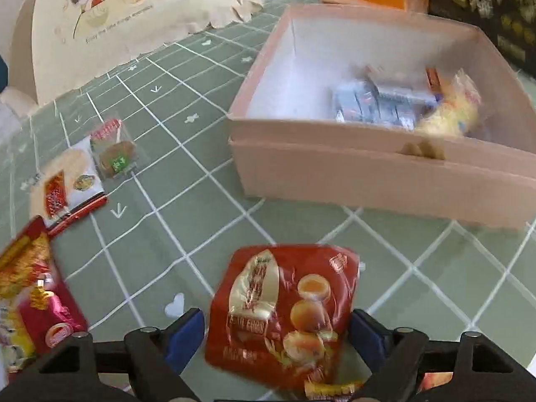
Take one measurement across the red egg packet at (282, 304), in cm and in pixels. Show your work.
Actual size ≈ 7.5 cm
Endpoints: (263, 384), (297, 244)
Size in the image = √((297 − 263)² + (384 − 244)²) = 144 px
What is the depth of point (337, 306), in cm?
14.7
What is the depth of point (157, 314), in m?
0.17
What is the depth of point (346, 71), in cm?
26.9
